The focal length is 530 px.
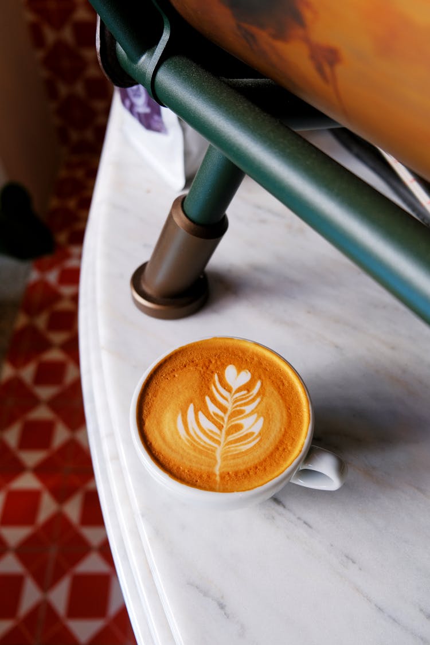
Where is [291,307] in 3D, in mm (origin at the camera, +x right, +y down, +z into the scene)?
(53, -10, 372)

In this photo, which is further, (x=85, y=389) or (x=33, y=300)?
(x=33, y=300)

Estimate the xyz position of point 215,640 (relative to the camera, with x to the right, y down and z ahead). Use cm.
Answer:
(0, 14, 24)

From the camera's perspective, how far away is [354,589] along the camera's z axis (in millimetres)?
256

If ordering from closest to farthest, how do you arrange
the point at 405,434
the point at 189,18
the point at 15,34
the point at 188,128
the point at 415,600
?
the point at 189,18 < the point at 415,600 < the point at 405,434 < the point at 188,128 < the point at 15,34

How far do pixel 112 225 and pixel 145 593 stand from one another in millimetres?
267

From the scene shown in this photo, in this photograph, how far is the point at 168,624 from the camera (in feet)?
0.81

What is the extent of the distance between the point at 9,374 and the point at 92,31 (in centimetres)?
68

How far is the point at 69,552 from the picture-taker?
2.52ft

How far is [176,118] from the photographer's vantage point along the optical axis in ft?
1.33

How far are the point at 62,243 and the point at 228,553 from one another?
3.12ft

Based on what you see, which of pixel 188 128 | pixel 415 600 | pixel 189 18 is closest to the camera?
pixel 189 18

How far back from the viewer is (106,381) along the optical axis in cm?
33

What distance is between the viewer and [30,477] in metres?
0.82

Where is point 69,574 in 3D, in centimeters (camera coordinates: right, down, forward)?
(-20, 35, 75)

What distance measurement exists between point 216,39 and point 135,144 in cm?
28

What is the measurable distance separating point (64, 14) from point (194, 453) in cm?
104

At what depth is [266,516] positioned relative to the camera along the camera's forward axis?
275mm

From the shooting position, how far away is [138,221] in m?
0.42

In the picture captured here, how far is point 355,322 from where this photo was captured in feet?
1.19

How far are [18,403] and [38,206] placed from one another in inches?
17.9

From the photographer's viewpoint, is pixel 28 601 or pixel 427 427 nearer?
pixel 427 427

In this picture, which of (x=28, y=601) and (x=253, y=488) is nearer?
(x=253, y=488)
